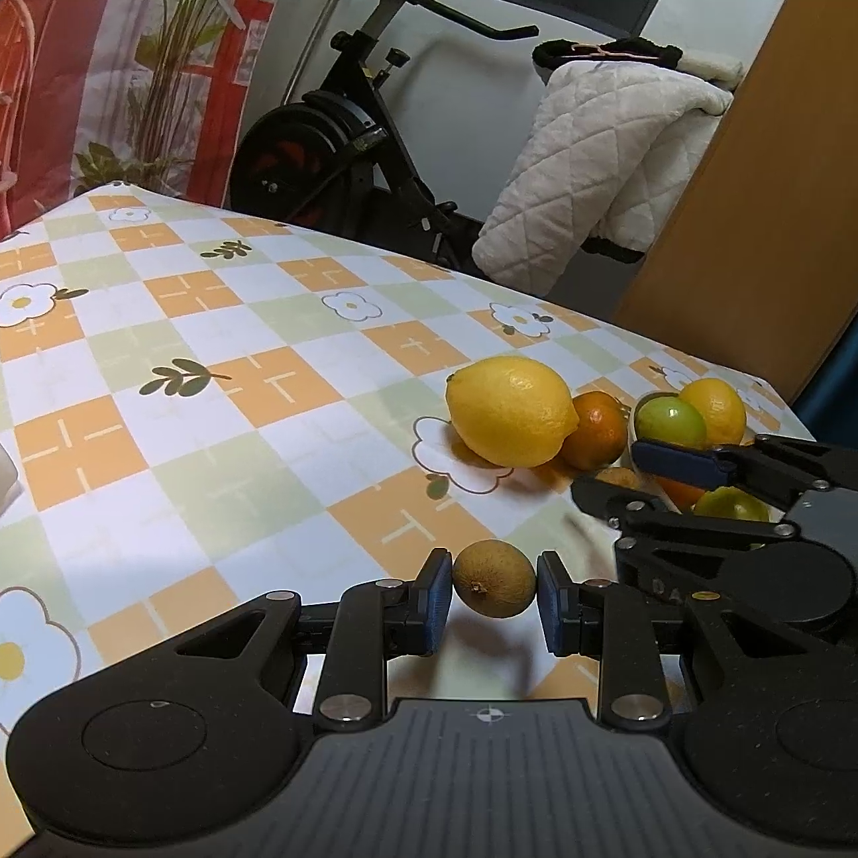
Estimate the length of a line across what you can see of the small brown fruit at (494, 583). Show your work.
True span ≈ 2.5 cm
Edge pixels: (494, 539), (494, 618)
Span in the image = 618 - 539 = 79 px
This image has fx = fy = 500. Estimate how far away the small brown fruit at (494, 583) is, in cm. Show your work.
Distance from the camera = focal length * true span / span in the image = 500 * 2.5 / 79 = 15.8 cm
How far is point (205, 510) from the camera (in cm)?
16.9
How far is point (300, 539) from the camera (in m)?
0.180
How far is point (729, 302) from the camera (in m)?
0.634
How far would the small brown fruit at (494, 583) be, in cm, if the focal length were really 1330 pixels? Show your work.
Distance from the camera = focal length * true span / span in the image = 1330 * 2.5 / 79 = 42.1 cm
